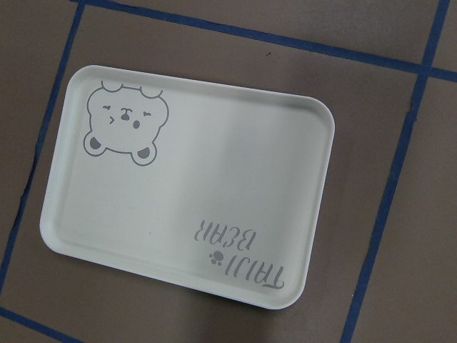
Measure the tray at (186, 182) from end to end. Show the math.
Physical size ≈ 30.8 cm
Opposite edges: (53, 156), (318, 209)
Apparent size = sqrt((318 - 53)^2 + (209 - 156)^2) = 270 px
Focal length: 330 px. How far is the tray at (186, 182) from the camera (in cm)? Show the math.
Distance from the camera = focal length * physical size / apparent size = 330 * 30.8 / 270 = 37.6 cm
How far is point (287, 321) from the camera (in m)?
0.346
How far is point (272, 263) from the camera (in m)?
0.350
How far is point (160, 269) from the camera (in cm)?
36.8
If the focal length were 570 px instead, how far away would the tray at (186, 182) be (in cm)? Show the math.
Distance from the camera = focal length * physical size / apparent size = 570 * 30.8 / 270 = 65.0 cm
